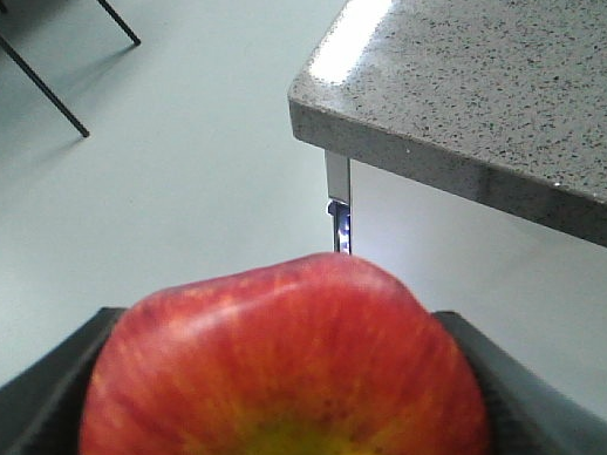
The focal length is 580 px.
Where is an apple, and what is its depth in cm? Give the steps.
Location: (298, 382)
Edges: (90, 379), (475, 379)
Apparent span = 475 - 90 = 385 px
Real span ~ 5.8 cm
Distance from the camera = focal length * real span / apparent span = 580 * 5.8 / 385 = 8.7 cm
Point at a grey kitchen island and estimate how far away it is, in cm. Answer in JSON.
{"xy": [477, 95], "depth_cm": 34.5}
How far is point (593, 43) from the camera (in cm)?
35.8
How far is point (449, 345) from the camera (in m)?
0.092
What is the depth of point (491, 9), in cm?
38.5
